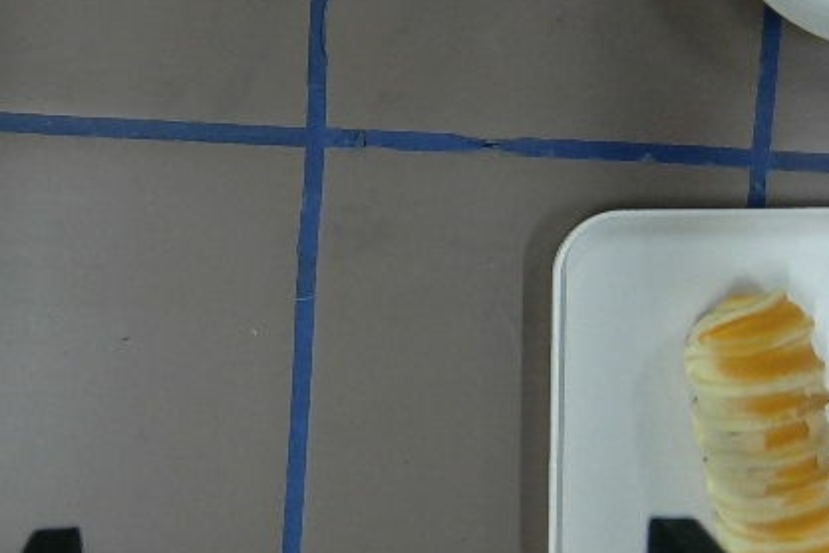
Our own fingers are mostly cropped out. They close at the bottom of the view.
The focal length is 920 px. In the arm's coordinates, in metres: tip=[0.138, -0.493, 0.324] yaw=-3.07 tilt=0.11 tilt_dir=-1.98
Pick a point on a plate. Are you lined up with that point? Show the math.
Plate: at (637, 273)
Spot straight below the gripper: (286, 308)
Gap right in the picture ~ 0.187 m
Gap up in the picture ~ 0.015 m
Picture right, in the arm's axes = (cos(yaw), sin(yaw)) = (cos(-3.07), sin(-3.07)) = (-0.997, -0.072)
Picture up, in the arm's axes = (-sin(yaw), cos(yaw)) = (0.072, -0.997)
Move = gap right * picture right + gap up * picture up = 0.187 * (-0.997, -0.072) + 0.015 * (0.072, -0.997) = (-0.185, -0.028) m
New position = tip + move = (0.138, -0.493) + (-0.185, -0.028) = (-0.047, -0.521) m
Length of the move = sqrt((-0.185)**2 + (-0.028)**2) = 0.187 m
Lined up (within 0.02 m)? 0.187 >= 0.02, so no
